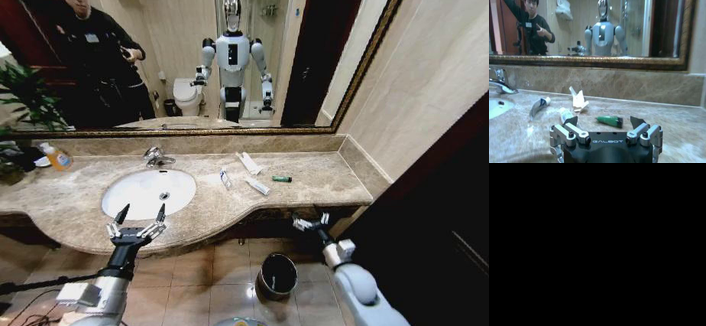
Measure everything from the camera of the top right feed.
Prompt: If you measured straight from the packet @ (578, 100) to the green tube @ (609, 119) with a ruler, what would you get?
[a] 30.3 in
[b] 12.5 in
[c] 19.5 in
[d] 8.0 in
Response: d

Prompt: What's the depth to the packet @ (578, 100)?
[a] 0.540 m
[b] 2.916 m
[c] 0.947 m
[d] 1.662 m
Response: a

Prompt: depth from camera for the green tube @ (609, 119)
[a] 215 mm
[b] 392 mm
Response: b

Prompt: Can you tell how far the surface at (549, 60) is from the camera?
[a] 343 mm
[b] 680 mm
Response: b

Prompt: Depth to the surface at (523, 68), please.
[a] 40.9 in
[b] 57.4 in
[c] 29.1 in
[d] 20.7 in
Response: c

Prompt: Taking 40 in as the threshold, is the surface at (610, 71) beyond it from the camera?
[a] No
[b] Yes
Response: a

